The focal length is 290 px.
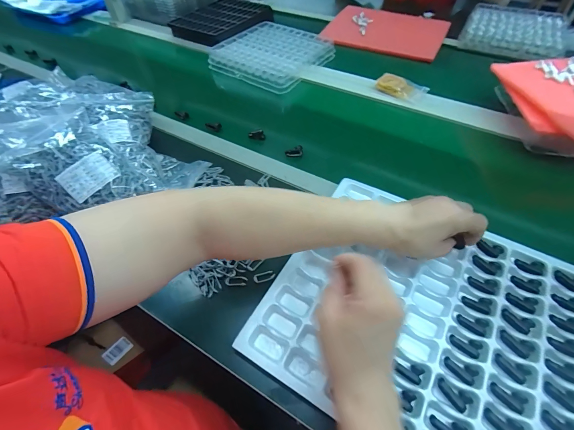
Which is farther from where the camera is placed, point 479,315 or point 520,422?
point 479,315

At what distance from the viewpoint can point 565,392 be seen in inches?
12.34

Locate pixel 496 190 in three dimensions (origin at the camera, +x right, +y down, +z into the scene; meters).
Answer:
(0.541, -0.064, 0.740)

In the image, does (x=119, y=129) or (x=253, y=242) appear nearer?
(x=253, y=242)

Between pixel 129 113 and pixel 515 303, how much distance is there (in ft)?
2.28

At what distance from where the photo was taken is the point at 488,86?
30.08 inches

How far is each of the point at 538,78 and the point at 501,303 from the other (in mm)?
479

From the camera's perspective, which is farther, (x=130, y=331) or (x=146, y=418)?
(x=130, y=331)

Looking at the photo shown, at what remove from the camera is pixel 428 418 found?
308 millimetres

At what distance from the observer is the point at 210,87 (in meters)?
0.99

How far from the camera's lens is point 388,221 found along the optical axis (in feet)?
1.14

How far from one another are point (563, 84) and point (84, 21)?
54.98 inches

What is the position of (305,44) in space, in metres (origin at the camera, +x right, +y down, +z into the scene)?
(0.050, -0.464, 0.781)

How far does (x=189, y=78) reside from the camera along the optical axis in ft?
3.35

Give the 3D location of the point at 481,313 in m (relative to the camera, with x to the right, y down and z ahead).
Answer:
(0.249, 0.127, 0.367)

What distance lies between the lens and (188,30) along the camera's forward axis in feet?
2.89

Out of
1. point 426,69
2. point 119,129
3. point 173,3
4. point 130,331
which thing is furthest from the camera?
point 173,3

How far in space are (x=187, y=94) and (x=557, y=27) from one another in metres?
1.18

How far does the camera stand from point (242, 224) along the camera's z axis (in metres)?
0.32

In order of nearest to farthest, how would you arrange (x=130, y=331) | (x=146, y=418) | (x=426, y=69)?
(x=146, y=418) < (x=130, y=331) < (x=426, y=69)

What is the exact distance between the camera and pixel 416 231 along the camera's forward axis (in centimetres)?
34.8

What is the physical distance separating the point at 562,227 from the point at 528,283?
633 millimetres

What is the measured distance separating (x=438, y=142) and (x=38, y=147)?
812 mm
